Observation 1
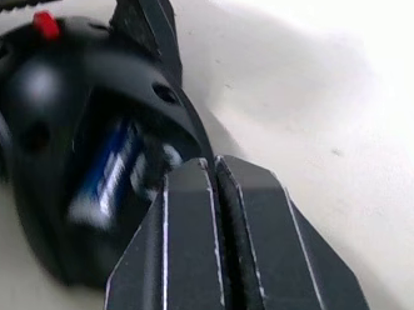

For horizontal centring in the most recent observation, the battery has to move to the right.
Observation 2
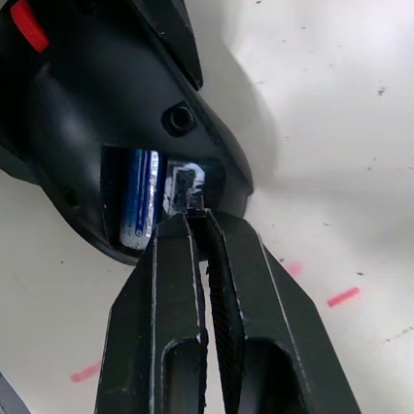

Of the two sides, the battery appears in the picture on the left.
